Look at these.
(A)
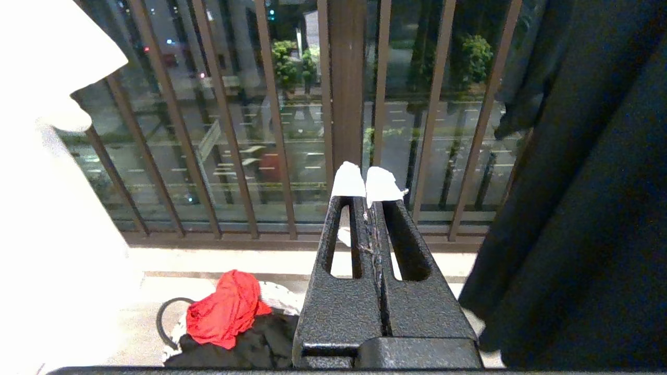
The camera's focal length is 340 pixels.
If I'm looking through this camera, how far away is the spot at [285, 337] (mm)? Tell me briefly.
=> Its depth is about 816 mm.
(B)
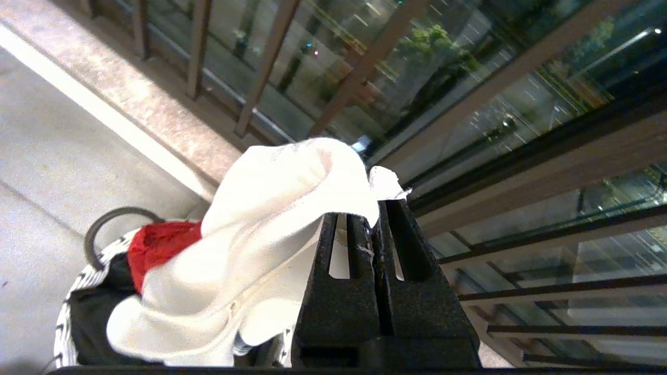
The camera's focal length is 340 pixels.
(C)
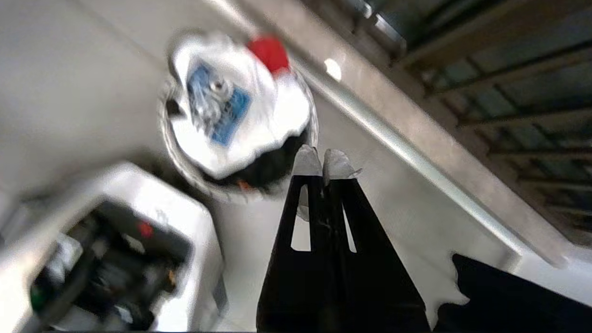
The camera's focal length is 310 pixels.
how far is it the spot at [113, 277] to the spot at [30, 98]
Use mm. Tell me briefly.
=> It's about 611 mm.
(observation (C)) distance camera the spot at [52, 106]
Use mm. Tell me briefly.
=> 930 mm, roughly.
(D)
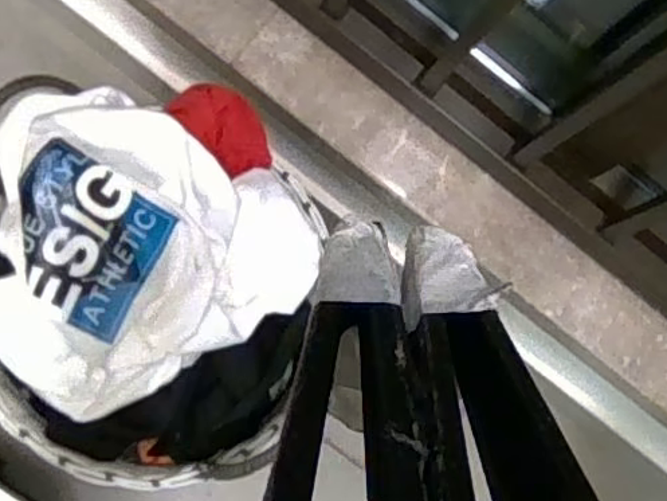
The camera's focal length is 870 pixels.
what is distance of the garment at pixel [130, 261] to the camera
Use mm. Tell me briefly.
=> That's 703 mm.
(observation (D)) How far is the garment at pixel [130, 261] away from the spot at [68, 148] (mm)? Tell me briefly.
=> Roughly 105 mm in a straight line.
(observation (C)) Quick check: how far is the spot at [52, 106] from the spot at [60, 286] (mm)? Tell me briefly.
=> That's roughly 536 mm.
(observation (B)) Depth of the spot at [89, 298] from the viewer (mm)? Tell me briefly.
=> 507 mm from the camera.
